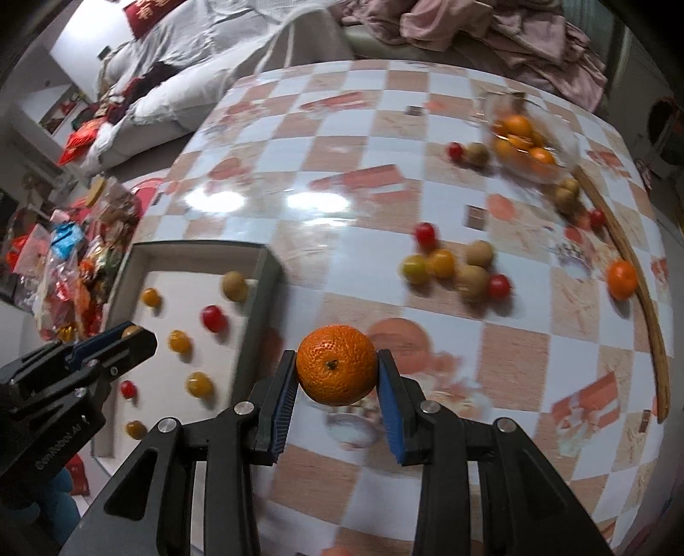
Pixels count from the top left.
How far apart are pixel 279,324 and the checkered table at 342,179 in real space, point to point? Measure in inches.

~6.1 in

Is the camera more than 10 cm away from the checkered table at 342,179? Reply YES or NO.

YES

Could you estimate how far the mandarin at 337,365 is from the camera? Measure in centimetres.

~10.0 cm

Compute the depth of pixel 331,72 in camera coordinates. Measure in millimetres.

~336 mm

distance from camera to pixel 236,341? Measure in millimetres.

~215 mm

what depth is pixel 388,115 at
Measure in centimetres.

~27.4 cm

